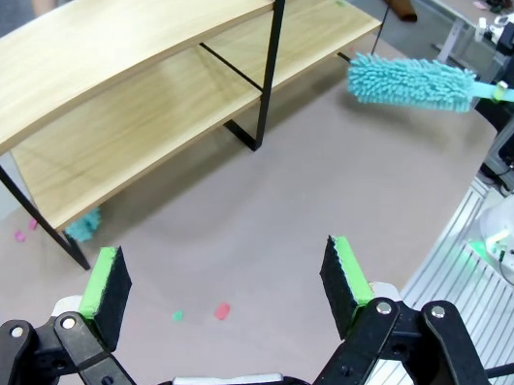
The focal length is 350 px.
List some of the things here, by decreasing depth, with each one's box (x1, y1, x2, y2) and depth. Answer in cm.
teal microfiber duster: [65, 208, 101, 242]; 57.2 cm
pink paper scrap: [214, 303, 231, 321]; 53.7 cm

